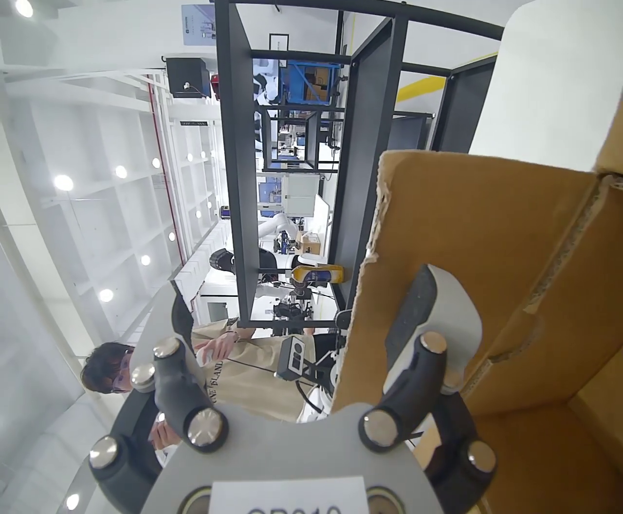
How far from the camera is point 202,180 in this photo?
17.942 ft

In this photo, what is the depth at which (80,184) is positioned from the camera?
3.554 meters

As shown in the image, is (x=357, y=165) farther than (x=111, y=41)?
No

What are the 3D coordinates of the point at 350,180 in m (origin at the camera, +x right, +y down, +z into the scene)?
(0.144, -0.243, 0.752)

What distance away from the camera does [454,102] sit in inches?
29.55

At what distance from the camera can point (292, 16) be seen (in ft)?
9.099

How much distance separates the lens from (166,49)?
288.9 cm

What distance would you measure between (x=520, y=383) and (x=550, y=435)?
0.265 feet

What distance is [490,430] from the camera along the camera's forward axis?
0.665ft

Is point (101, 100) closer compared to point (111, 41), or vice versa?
point (111, 41)

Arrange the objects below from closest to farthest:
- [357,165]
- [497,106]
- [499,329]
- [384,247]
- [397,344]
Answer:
1. [397,344]
2. [384,247]
3. [499,329]
4. [497,106]
5. [357,165]

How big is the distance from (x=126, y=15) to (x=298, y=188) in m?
3.153

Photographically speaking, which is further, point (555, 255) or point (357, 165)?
point (357, 165)

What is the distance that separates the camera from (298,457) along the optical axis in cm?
5.3

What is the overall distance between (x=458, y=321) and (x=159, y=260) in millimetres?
6128

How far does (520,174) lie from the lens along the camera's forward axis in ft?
0.350

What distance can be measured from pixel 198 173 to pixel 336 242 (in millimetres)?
5498

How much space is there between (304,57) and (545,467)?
38.03 inches

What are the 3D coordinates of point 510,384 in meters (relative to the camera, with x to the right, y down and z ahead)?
(0.171, 0.106, 0.185)

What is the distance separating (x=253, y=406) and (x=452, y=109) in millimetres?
1246

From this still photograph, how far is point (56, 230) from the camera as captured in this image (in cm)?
313.8

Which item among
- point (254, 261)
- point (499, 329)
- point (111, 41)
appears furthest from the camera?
point (111, 41)

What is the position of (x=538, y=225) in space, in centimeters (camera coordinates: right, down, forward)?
(12.4, -1.7, 11.7)
